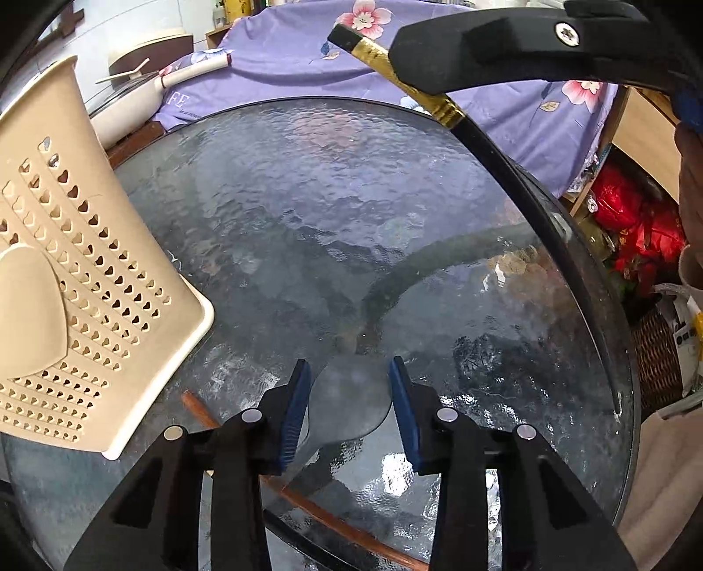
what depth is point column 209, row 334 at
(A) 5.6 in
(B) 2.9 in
A

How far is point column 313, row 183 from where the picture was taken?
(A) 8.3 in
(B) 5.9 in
A

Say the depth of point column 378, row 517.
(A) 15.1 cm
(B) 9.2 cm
B

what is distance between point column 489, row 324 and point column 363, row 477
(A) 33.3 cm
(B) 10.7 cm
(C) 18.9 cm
B

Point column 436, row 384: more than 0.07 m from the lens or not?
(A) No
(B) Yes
B

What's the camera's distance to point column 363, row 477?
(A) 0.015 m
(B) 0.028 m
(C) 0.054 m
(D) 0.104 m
D

